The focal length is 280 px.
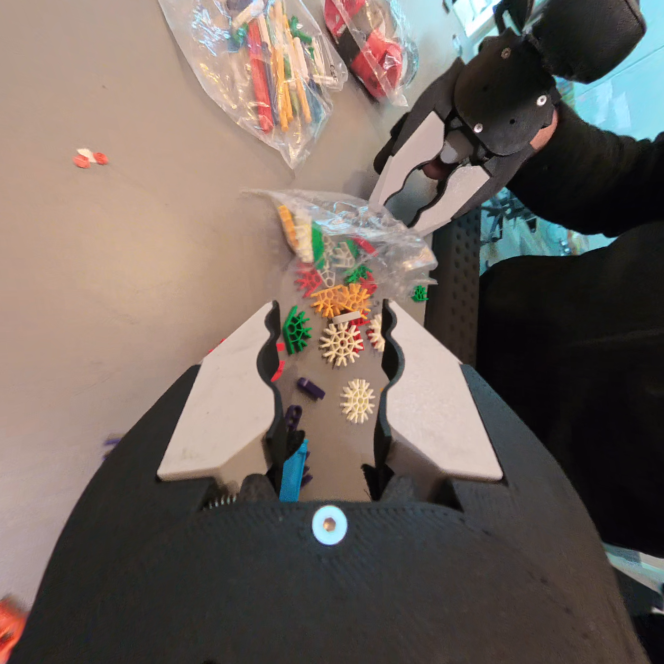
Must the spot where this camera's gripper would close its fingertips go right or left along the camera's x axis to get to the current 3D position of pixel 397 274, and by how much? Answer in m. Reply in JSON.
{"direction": "right", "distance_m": 0.059}

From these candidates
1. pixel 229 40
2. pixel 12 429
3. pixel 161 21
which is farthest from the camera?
pixel 229 40

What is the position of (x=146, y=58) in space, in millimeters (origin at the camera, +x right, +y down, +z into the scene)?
(-115, -169, 172)

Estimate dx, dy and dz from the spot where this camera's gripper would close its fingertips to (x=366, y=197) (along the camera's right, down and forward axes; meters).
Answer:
(0.036, -0.125, 0.141)

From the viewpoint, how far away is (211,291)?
18.1 cm

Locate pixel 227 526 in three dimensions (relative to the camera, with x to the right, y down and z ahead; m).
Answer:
(-0.018, 0.034, 0.049)

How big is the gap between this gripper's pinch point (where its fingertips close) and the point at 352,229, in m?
0.083

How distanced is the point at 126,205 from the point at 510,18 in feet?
2.632

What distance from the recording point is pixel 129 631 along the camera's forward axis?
0.038 metres

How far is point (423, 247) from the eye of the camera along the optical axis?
0.775ft

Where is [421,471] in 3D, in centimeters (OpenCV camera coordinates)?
(2.1, 3.2, 6.4)

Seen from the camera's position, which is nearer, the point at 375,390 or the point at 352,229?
the point at 352,229

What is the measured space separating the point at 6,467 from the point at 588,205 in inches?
22.78

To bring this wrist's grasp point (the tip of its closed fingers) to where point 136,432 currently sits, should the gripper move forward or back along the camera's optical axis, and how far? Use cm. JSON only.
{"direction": "back", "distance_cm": 8.2}

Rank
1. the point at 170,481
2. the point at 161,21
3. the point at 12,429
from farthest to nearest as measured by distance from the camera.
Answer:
1. the point at 161,21
2. the point at 12,429
3. the point at 170,481

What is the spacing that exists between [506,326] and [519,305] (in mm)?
30

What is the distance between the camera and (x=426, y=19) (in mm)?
435

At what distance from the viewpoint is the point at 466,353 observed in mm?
348

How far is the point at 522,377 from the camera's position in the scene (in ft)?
1.034

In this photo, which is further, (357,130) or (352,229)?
(357,130)

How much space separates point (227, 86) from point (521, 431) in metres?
0.272

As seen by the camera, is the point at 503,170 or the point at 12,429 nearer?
the point at 12,429

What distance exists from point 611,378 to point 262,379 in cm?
33.2

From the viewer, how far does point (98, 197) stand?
0.491 ft

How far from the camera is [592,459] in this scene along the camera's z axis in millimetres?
271

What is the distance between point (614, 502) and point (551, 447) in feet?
0.211

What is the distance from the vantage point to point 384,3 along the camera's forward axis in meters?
0.271
